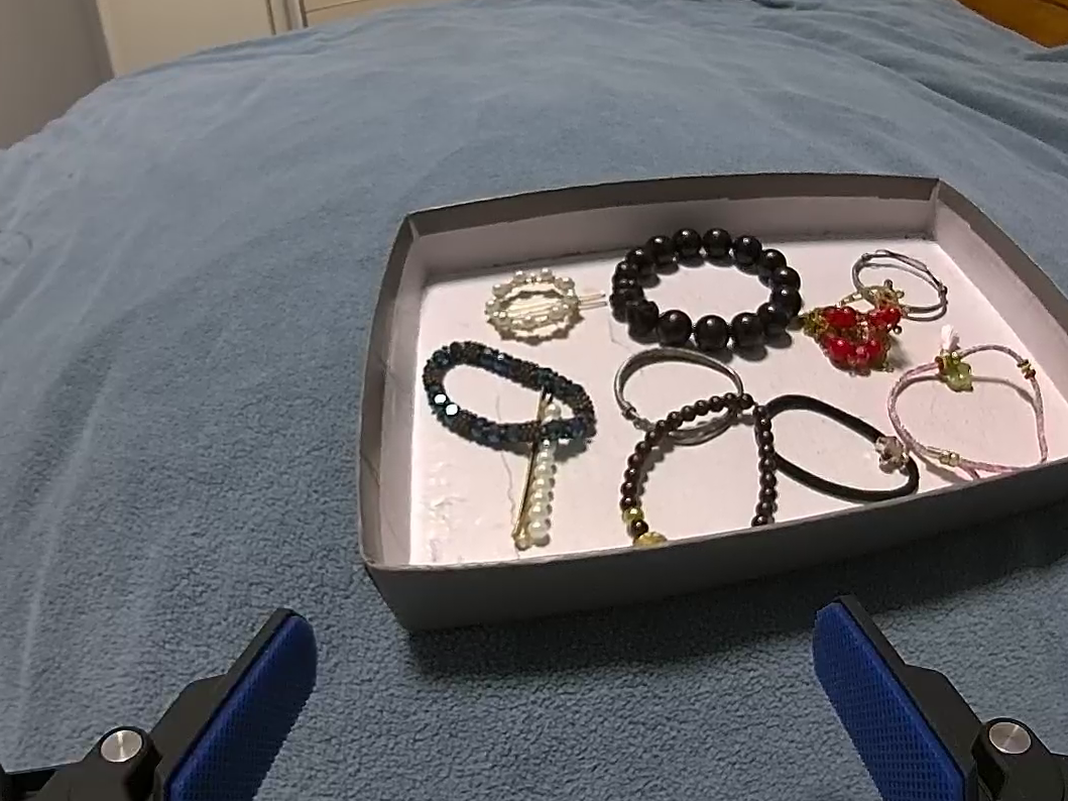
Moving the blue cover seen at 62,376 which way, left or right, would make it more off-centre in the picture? left
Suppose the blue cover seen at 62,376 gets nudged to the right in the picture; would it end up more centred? yes
